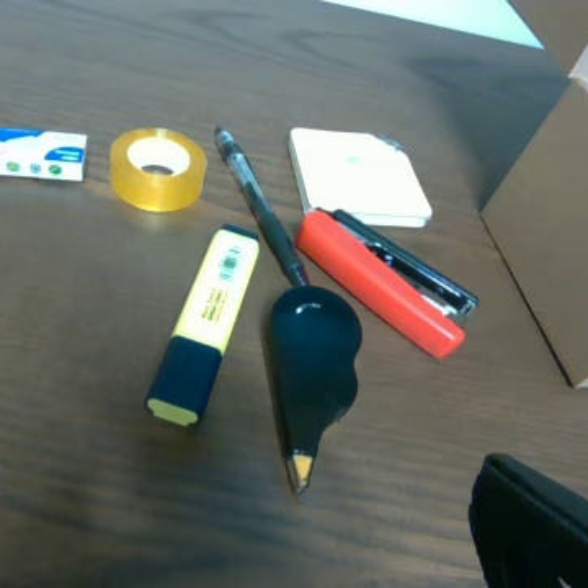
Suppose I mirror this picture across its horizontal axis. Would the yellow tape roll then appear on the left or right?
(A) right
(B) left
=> (B)
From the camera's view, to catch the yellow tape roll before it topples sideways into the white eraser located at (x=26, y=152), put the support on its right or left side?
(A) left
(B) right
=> (A)
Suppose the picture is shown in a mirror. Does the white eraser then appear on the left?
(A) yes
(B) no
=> (B)
